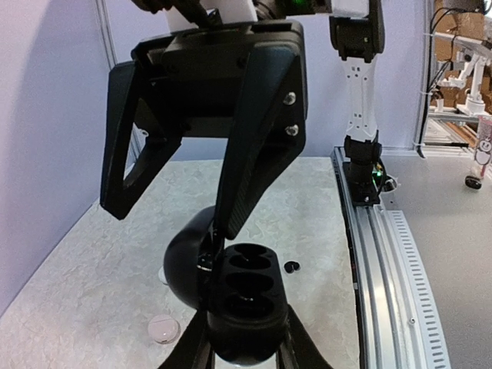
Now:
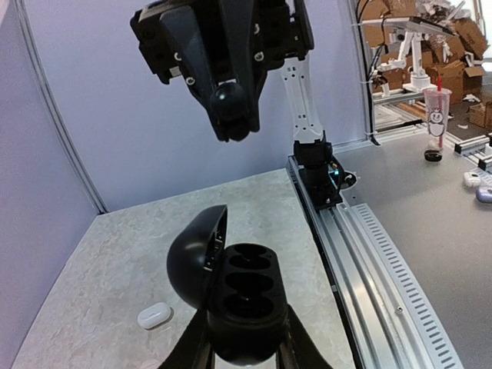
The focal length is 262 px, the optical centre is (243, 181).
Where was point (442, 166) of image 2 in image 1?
[479, 195]
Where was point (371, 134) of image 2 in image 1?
[419, 145]
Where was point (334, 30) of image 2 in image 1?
[406, 34]
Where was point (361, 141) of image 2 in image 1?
[408, 150]
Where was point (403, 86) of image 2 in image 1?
[457, 106]
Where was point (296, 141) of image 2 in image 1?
[347, 136]
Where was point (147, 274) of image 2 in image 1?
[175, 230]
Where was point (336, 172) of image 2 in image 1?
[378, 173]
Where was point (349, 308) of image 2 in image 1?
[366, 307]
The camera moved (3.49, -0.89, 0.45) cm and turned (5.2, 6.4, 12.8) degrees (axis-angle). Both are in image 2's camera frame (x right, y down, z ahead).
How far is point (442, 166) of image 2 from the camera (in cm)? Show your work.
Same point in image 1: (479, 195)
Lens distortion: too large to triangulate
Estimated depth: about 57.1 cm
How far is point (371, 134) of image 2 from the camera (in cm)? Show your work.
Same point in image 1: (419, 145)
Lens distortion: too large to triangulate
Estimated depth: about 79.9 cm
